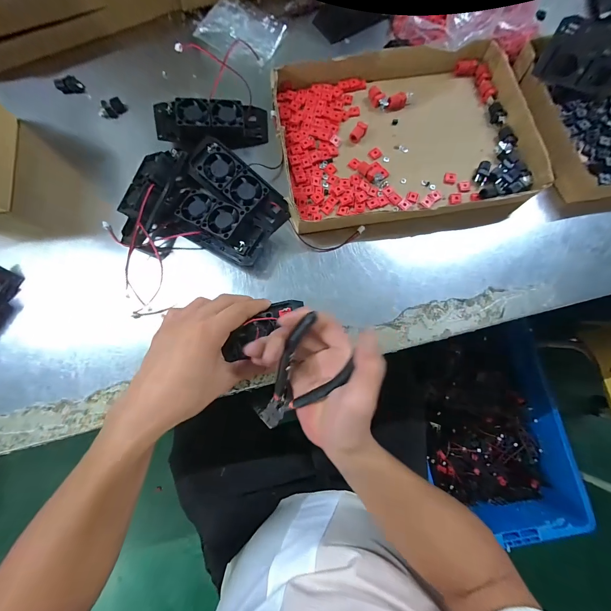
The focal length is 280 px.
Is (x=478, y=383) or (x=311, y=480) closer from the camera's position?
(x=311, y=480)

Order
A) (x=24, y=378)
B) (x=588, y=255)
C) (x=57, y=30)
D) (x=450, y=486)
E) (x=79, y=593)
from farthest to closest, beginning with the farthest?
(x=450, y=486) → (x=57, y=30) → (x=588, y=255) → (x=24, y=378) → (x=79, y=593)

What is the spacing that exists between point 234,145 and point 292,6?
254 mm

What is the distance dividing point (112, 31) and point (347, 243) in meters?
0.48

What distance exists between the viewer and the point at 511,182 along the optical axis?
0.34m

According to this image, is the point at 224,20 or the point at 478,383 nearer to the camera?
the point at 224,20

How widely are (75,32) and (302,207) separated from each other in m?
0.42

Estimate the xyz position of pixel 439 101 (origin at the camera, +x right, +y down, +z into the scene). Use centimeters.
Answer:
(18.9, -28.6, 39.1)

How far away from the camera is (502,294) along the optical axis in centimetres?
33.1

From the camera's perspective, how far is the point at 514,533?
707 mm

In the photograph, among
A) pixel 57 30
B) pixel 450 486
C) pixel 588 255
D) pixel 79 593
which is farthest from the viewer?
pixel 450 486

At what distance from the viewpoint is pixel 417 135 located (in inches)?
14.77

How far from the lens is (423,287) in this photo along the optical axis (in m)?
0.33

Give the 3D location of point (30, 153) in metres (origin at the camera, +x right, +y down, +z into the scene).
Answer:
(-0.379, -0.210, 0.384)

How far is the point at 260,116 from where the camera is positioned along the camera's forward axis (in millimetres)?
385

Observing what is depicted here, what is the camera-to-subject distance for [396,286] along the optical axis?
0.33 metres

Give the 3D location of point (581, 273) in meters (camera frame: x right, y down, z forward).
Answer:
(0.333, -0.039, 0.336)

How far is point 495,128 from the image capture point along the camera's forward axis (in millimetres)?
373

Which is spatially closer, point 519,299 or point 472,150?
point 519,299

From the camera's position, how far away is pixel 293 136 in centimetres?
36.4

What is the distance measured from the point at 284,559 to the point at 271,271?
12.67 inches

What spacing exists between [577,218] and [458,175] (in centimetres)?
15.8

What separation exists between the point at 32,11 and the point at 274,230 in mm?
430
